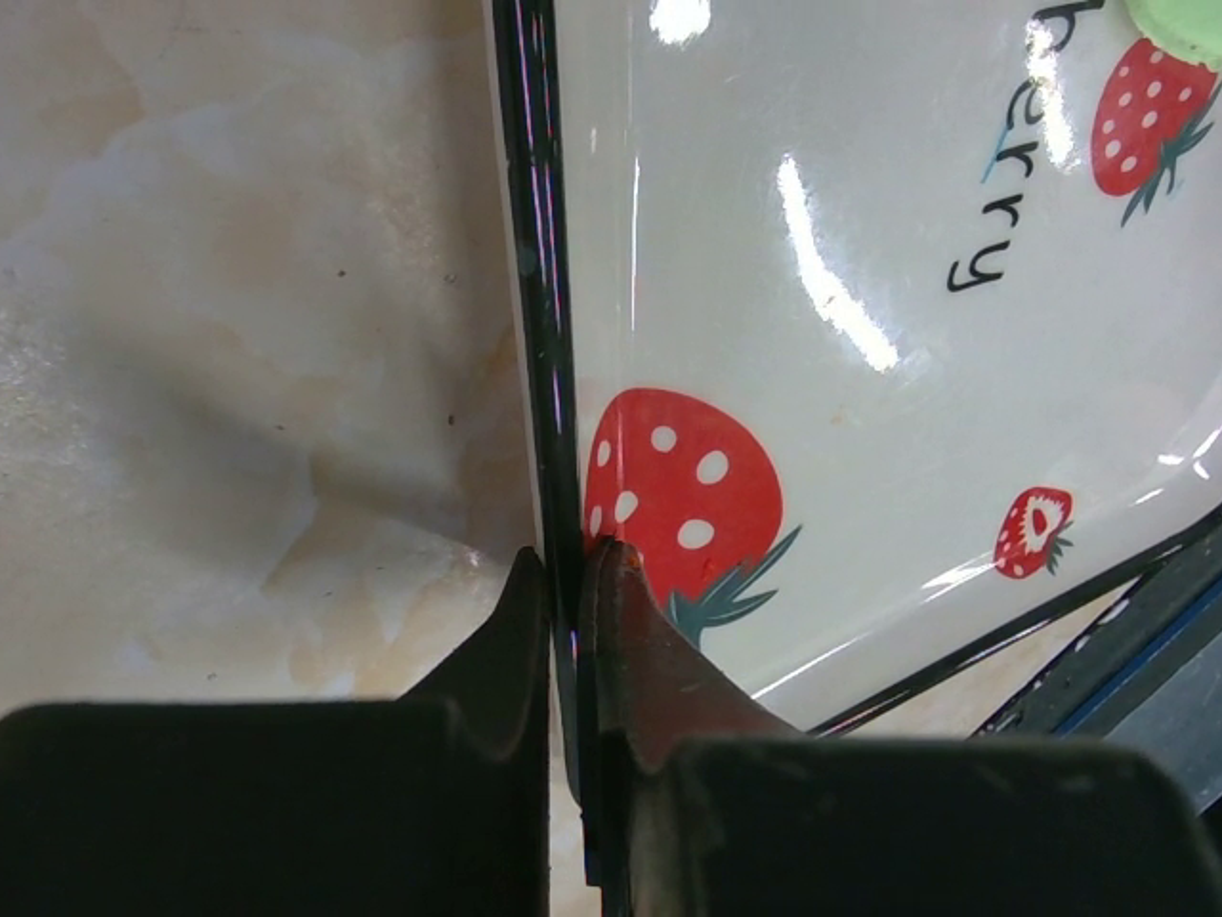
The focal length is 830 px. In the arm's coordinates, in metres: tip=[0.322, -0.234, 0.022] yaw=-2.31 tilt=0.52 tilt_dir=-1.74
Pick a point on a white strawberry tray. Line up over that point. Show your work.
White strawberry tray: at (976, 243)
Going straight down, the gripper lands at: (564, 540)
Error right in the image ≈ 0.088 m
Error up in the image ≈ 0.044 m
Image right, in the arm's axes = (cos(yaw), sin(yaw)) = (cos(-2.31), sin(-2.31)) = (-0.674, -0.739)
Image up, in the arm's axes = (-sin(yaw), cos(yaw)) = (0.739, -0.674)
Move = error right × image right + error up × image up = 0.088 × (-0.674, -0.739) + 0.044 × (0.739, -0.674) = (-0.027, -0.095) m
Target = tip + move = (0.322, -0.234) + (-0.027, -0.095) = (0.295, -0.329) m
Distance to move = √((-0.027)² + (-0.095)²) = 0.099 m
Lined up before moving (within 0.02 m)? 0.099 ≥ 0.02, so no
